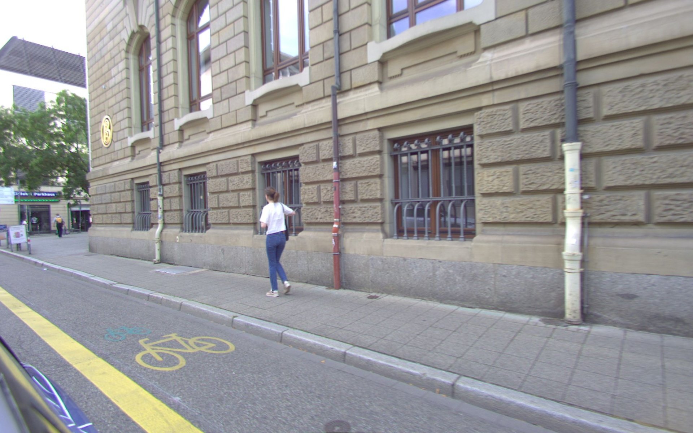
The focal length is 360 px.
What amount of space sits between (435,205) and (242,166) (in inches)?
187

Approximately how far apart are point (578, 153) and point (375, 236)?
119 inches

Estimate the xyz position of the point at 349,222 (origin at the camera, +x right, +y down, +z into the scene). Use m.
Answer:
(0.16, 0.13, 6.46)

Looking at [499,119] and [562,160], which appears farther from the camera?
[499,119]

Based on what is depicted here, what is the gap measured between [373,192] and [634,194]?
340 cm

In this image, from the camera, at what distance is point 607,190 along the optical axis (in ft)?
13.3

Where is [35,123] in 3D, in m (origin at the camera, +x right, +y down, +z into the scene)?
(-26.81, -7.82, 31.61)

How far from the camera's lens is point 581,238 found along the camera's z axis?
4.02 meters

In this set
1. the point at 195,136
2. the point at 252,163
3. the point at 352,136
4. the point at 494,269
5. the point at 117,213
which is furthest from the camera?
the point at 117,213

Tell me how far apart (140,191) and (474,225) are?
1175 centimetres

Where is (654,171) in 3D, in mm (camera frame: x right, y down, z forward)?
(3284, -446, 3777)

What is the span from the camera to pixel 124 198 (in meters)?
13.0

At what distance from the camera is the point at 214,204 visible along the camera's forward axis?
361 inches

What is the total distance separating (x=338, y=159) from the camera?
6409 mm

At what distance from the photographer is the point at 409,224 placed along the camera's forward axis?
570cm

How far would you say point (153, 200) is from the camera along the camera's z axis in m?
11.5

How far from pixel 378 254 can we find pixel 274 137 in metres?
3.42

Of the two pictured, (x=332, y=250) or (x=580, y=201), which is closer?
(x=580, y=201)

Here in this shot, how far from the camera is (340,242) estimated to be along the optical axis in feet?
20.9

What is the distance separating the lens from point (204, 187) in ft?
32.9

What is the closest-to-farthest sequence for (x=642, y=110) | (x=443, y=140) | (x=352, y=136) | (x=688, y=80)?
(x=688, y=80), (x=642, y=110), (x=443, y=140), (x=352, y=136)

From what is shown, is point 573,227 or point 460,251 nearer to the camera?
point 573,227

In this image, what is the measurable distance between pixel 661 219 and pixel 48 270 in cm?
1570
